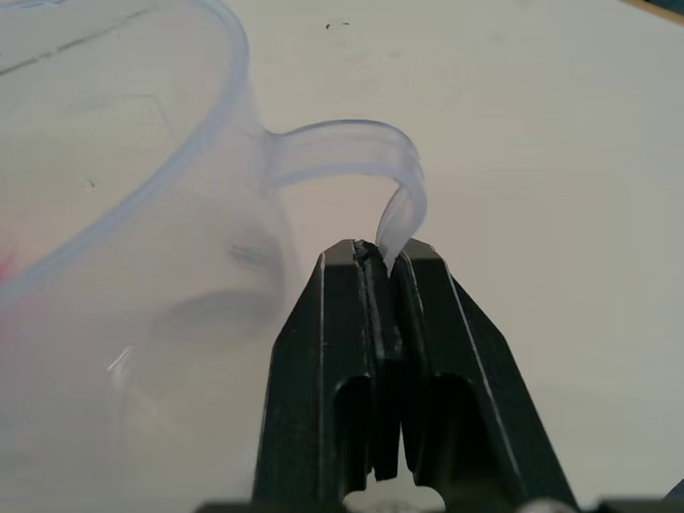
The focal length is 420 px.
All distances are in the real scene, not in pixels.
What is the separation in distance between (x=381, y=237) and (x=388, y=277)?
0.47 inches

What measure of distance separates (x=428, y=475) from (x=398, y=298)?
1.03 inches

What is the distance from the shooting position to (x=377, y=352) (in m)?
0.058

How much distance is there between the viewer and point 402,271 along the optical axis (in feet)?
0.224

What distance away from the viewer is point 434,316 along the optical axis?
6.1 cm

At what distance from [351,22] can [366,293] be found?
0.905 ft

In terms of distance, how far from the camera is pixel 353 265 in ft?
0.226

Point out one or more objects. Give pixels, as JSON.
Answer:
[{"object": "cup", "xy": [118, 213]}]

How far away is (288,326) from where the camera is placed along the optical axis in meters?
0.062

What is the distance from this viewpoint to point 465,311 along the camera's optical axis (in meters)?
0.062

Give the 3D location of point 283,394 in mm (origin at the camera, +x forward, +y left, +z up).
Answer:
(54, 7, -18)

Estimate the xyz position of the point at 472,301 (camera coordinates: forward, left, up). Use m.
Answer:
(0.064, -0.020, -0.007)

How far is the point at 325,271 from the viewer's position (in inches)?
2.67

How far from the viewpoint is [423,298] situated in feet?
0.207
